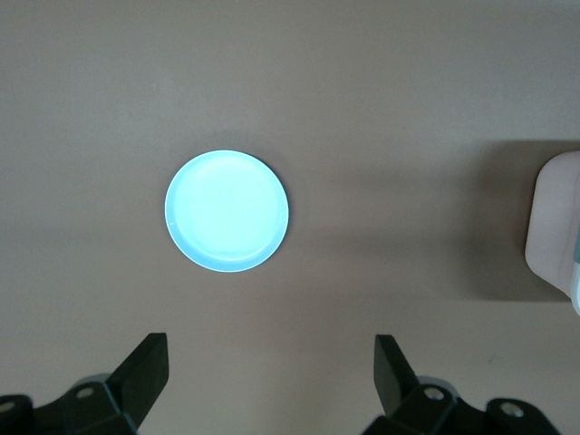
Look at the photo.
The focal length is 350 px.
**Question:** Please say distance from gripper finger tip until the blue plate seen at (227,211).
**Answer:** approximately 15.5 inches

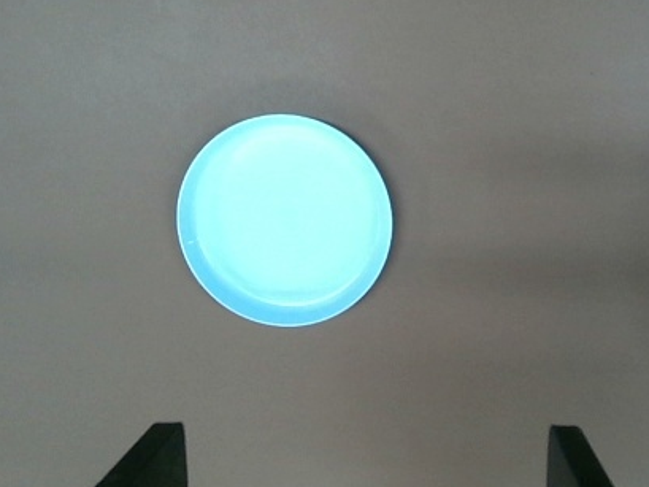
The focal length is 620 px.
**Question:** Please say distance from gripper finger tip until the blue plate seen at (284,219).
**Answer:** approximately 15.6 inches

